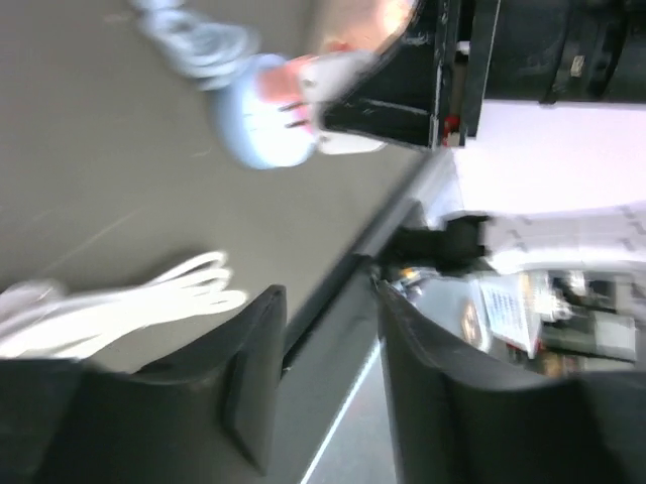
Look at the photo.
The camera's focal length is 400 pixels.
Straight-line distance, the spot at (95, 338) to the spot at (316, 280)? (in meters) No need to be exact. 0.27
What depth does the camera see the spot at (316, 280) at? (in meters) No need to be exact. 0.48
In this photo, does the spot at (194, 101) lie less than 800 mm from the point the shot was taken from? yes
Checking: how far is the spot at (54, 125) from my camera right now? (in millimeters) 244
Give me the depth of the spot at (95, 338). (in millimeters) 238
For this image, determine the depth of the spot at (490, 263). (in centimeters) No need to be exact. 49
